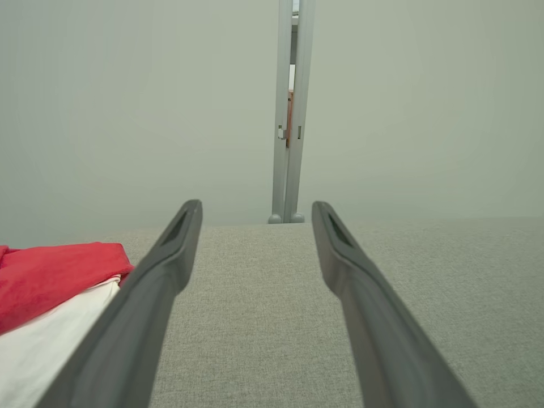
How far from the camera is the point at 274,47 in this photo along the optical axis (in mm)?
657

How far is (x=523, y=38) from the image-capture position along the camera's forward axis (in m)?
0.744

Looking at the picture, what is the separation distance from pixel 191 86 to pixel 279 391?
0.648 m

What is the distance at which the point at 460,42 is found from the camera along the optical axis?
72.4 cm

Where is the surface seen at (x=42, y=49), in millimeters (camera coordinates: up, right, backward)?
(359, -528, -566)

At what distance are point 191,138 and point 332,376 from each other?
620mm

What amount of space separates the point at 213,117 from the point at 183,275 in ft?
2.207

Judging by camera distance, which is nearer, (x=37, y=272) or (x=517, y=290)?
(x=37, y=272)

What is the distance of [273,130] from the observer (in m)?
0.737

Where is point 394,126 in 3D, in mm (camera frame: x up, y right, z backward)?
(217, 338, -788)

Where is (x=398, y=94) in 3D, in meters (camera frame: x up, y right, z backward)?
(0.293, 0.337, -0.754)

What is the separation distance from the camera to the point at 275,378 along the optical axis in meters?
0.245

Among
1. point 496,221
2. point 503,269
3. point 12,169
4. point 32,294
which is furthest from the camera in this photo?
point 12,169

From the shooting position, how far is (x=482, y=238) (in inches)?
19.70

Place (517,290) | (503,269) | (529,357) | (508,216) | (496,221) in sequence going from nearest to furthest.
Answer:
(529,357) → (517,290) → (503,269) → (496,221) → (508,216)

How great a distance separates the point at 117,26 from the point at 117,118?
20.8 cm

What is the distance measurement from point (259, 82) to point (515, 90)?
0.728 metres

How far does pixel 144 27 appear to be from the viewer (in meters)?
0.590

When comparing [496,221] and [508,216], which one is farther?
[508,216]

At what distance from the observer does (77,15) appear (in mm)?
555

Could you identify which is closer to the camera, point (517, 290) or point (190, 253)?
point (190, 253)

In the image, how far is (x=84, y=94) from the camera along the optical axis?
24.42 inches

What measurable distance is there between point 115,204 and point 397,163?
82.0cm
